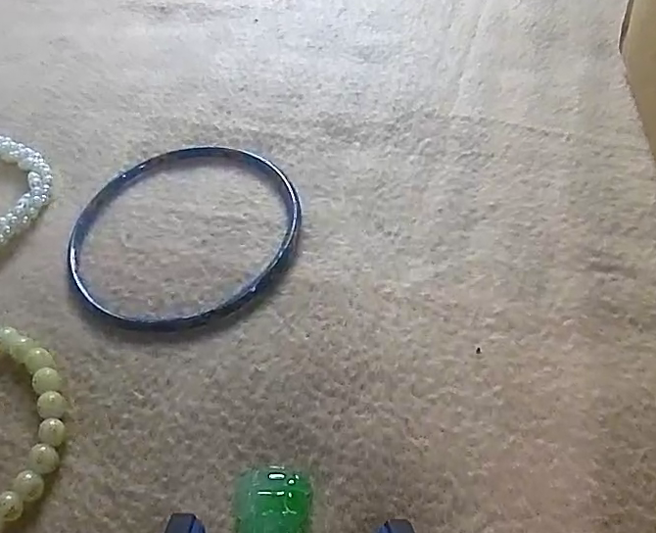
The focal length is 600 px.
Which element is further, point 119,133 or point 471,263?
point 119,133

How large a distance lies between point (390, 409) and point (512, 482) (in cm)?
3.3

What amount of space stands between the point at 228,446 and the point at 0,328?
0.264 feet

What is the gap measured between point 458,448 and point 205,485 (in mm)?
58

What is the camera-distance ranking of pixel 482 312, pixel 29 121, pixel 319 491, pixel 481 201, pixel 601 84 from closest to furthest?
pixel 319 491 → pixel 482 312 → pixel 481 201 → pixel 601 84 → pixel 29 121

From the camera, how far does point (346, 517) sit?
121 millimetres

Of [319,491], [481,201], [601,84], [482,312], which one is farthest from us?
[601,84]

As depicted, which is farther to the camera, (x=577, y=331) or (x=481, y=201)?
(x=481, y=201)

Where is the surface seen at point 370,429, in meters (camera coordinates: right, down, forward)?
(0.010, 0.037, 0.133)

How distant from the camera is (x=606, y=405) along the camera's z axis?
130 millimetres

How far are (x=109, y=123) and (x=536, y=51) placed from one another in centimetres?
16.3

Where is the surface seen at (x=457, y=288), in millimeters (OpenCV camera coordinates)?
(33, 5, 153)

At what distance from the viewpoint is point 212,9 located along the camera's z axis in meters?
0.25

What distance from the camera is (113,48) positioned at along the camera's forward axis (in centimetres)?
24.6

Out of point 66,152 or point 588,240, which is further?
point 66,152

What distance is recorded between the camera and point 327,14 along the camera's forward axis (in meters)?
0.24

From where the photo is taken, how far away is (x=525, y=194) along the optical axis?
0.17 metres

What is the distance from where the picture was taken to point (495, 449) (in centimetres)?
12.7

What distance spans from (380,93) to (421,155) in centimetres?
3.4

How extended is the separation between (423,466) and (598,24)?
20.1cm

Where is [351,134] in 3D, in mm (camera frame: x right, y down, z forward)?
(8, -43, 192)

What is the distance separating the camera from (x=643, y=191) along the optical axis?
167 millimetres

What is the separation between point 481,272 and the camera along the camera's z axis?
0.15m
